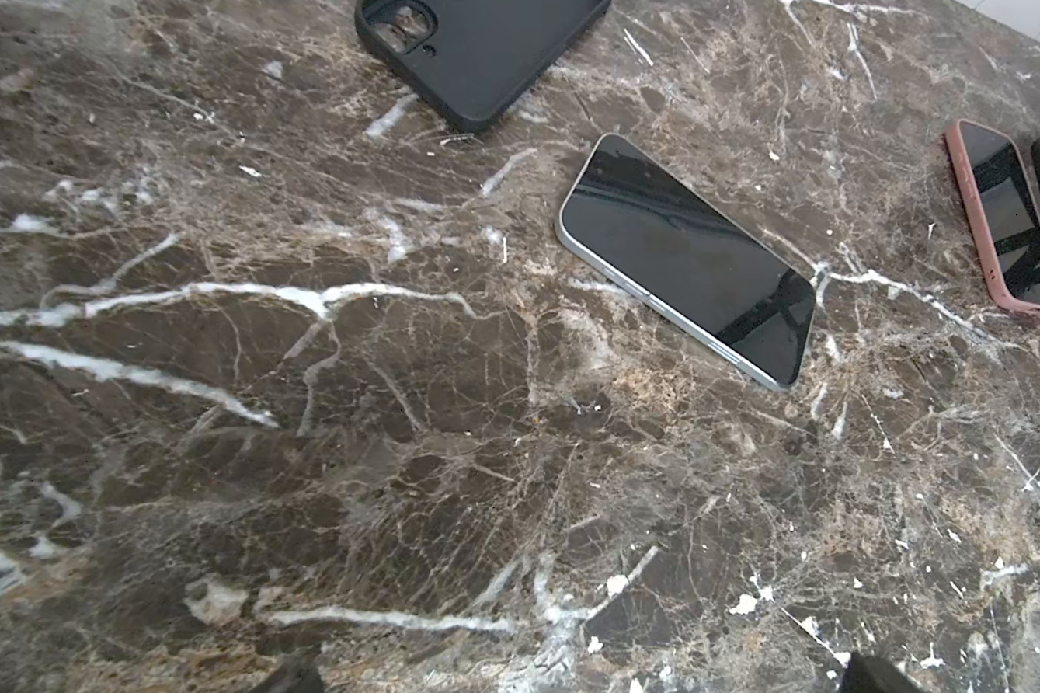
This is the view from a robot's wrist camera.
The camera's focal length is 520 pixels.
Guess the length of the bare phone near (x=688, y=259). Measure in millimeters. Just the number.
146
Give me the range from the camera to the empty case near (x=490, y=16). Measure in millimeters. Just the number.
273
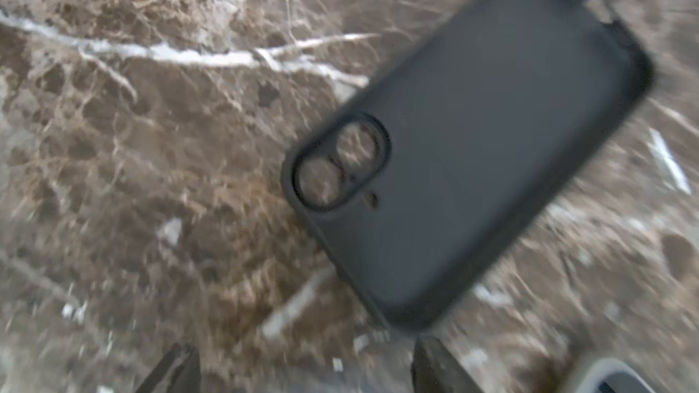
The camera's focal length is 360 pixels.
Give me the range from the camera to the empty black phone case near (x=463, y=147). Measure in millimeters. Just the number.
136
